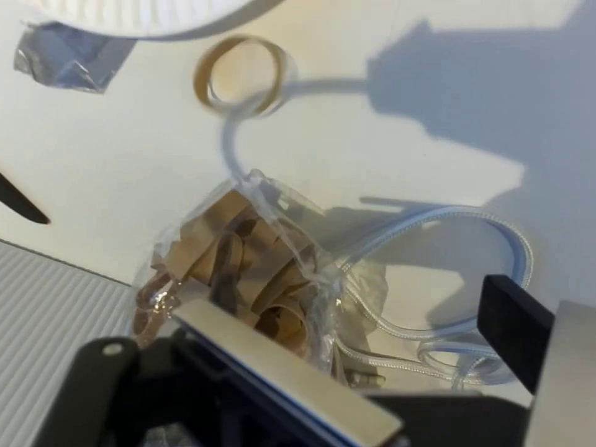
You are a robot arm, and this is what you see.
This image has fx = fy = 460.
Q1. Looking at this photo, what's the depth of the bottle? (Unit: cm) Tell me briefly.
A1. I can't spot any bottle.

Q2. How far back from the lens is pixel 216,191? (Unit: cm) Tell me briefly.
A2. From the lens, pixel 216,191 is about 27.6 centimetres away.

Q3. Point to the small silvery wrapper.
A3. 73,59

